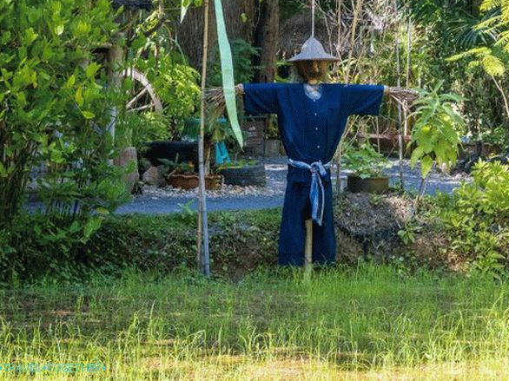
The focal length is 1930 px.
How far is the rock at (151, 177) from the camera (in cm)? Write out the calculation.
Edges: (141, 179), (164, 179)
Physical size ≈ 25.4 cm
Apparent size = 164 − 141 = 23 px
Distance = focal length × physical size / apparent size = 1930 × 25.4 / 23 = 2131.4 cm
